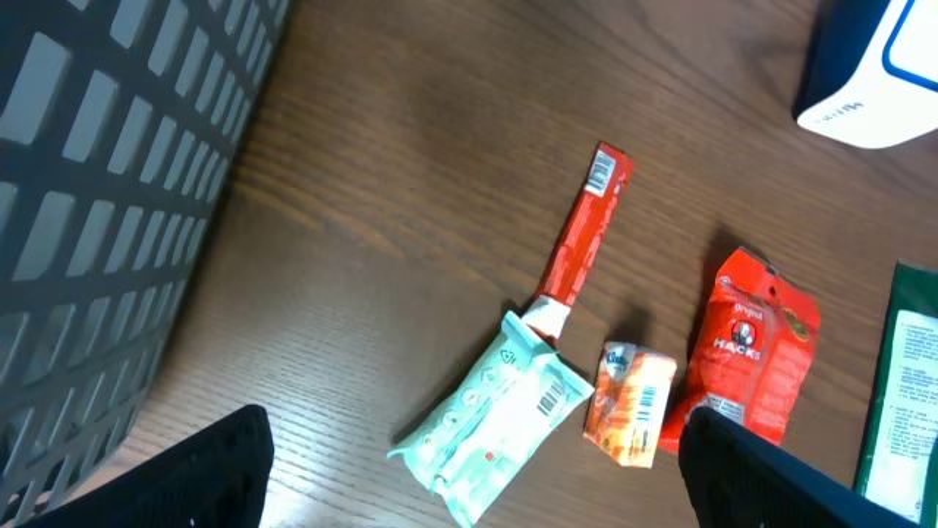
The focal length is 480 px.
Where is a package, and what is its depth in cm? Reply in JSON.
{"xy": [756, 339], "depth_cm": 33.3}
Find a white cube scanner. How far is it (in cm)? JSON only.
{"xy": [868, 100], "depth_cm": 33.9}
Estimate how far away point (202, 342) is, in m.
0.32
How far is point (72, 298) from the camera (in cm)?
15.8
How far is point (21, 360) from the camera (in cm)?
14.3
